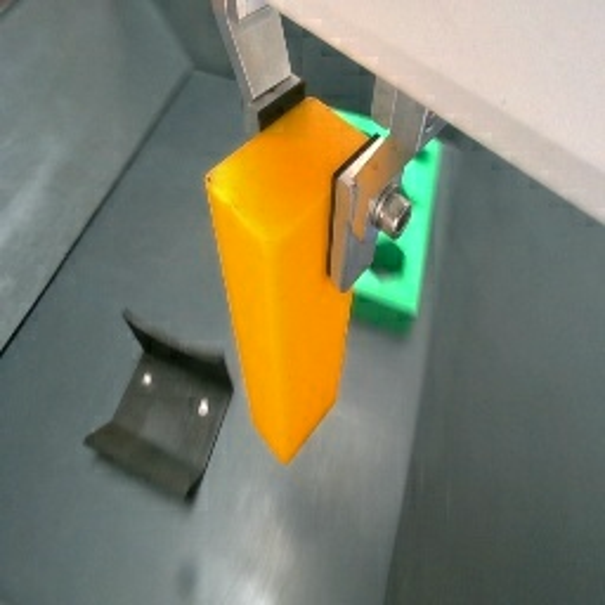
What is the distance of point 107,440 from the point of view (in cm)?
38.7

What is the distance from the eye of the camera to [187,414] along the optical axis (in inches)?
16.58

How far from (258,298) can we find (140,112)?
1.915 ft

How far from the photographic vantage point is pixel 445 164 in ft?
1.90

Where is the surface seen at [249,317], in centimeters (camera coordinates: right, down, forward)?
(-1.9, 0.5, 15.5)

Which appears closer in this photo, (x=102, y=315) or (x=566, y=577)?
(x=566, y=577)

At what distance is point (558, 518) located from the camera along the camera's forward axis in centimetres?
27.2

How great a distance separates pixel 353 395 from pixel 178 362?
0.21m

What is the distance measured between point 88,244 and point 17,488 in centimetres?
25.2

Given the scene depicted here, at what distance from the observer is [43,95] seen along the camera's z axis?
522 millimetres

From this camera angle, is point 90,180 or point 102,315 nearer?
point 102,315

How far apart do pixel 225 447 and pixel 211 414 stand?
0.03m

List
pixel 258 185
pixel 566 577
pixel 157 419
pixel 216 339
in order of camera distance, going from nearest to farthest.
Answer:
1. pixel 258 185
2. pixel 566 577
3. pixel 157 419
4. pixel 216 339

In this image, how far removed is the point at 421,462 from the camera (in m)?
0.38

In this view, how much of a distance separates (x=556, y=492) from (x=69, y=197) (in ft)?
2.04

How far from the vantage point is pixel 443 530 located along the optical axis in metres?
0.34

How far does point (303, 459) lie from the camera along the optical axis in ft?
1.33

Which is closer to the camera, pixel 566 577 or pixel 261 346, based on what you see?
pixel 261 346

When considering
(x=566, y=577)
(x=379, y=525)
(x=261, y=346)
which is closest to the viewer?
(x=261, y=346)

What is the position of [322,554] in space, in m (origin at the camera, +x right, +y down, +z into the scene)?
(0.027, 0.190, 0.369)

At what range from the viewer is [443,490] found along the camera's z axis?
35.3 centimetres

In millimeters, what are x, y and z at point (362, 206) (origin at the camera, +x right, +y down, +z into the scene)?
(22, -23, 120)

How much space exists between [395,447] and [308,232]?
0.33 metres
